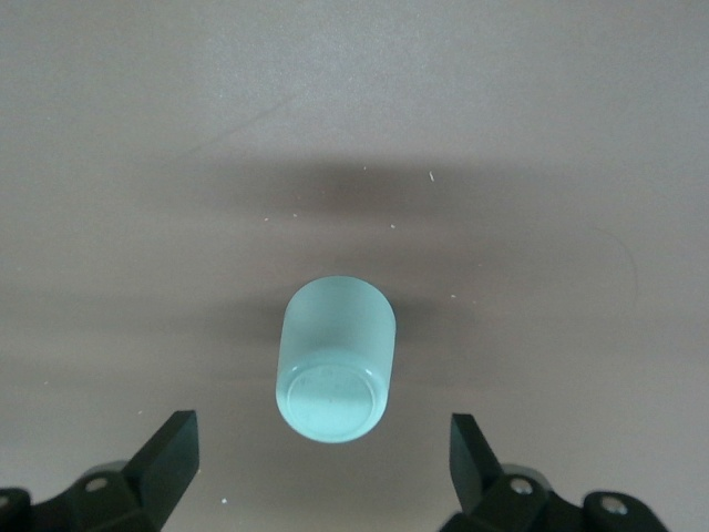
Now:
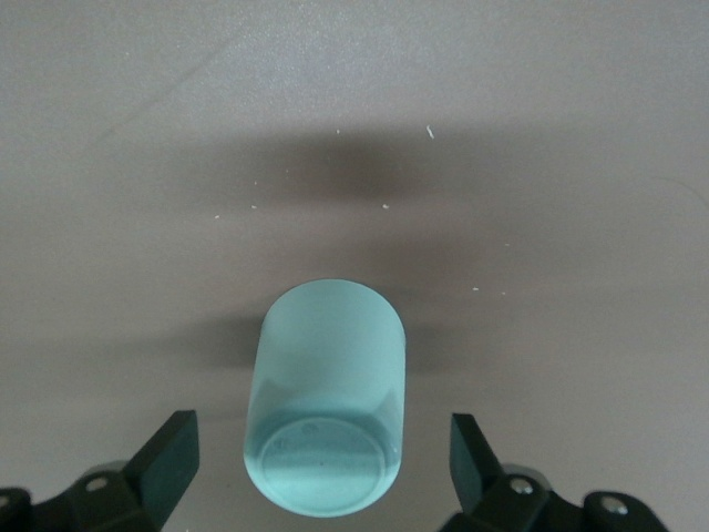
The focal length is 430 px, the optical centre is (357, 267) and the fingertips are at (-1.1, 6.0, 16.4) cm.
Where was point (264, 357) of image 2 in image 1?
[291, 324]
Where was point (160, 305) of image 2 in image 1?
[212, 282]
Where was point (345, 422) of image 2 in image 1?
[351, 370]
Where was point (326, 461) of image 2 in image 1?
[334, 399]
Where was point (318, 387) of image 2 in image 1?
[334, 345]
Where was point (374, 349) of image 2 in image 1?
[374, 329]
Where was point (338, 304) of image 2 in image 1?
[350, 294]
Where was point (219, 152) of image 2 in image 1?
[275, 172]
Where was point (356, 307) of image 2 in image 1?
[363, 298]
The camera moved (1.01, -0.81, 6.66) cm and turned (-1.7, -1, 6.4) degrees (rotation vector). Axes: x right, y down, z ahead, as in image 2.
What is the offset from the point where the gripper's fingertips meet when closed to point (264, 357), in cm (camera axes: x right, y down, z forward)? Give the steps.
Same point in image 1: (291, 324)
Lens distortion: small
Without the rotation = (291, 324) rotated by (1.7, 1, -6.4) degrees = (305, 318)
Disparity in x = 305 - 264 = 41 px
Pixels from centre = 305 - 357 = -52 px
Depth = (focal length * move right - pixels from centre * move ahead) / disparity = (430 * 1.01 - (-52) * 6.66) / 41 = (434.3 - (-346.32)) / 41 = 780.62 / 41 = 19.0 cm
Right of the camera = (x - centre x) * depth / focal length = (264 - 357) * 19.0 / 430 = -4.1 cm
Down from the camera = (y - centre y) * depth / focal length = (357 - 267) * 19.0 / 430 = 4.0 cm
From the fingertips = (right, down, depth) - fingertips = (-4.1, 4.0, 19.0) - (-1.1, 6.0, 16.4) = (-3.0, -2.0, 2.6) cm
Between the fingers? no
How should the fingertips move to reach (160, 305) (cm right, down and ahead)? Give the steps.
Same point in image 1: (212, 282)
Lens distortion: small
Without the rotation = (212, 282) rotated by (1.7, 1, -6.4) degrees = (222, 285)
Disparity in x = 222 - 160 = 62 px
Pixels from centre = 222 - 357 = -135 px
Depth = (focal length * move right - pixels from centre * move ahead) / disparity = (430 * 1.01 - (-135) * 6.66) / 62 = (434.3 - (-899.1)) / 62 = 1333.4 / 62 = 21.5 cm
Right of the camera = (x - centre x) * depth / focal length = (160 - 357) * 21.5 / 430 = -9.8 cm
Down from the camera = (y - centre y) * depth / focal length = (305 - 267) * 21.5 / 430 = 1.9 cm
From the fingertips = (right, down, depth) - fingertips = (-9.8, 1.9, 21.5) - (-1.1, 6.0, 16.4) = (-8.7, -4.1, 5.1) cm
Between the fingers? no
